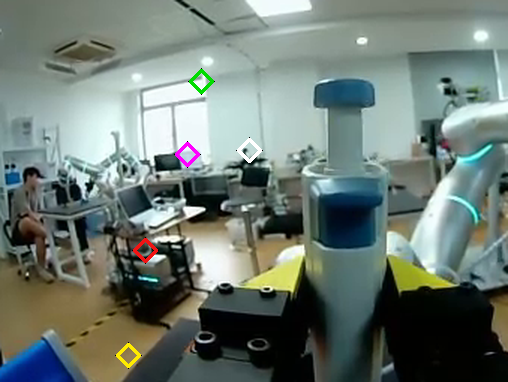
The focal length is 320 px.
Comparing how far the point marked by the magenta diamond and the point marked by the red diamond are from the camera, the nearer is the point marked by the red diamond.
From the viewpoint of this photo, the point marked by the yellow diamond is 6 ft away.
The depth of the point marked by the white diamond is 18 ft.
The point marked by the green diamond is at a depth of 18 ft.
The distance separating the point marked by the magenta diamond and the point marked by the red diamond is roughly 10 ft.
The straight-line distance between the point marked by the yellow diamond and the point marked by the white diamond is 14 ft.
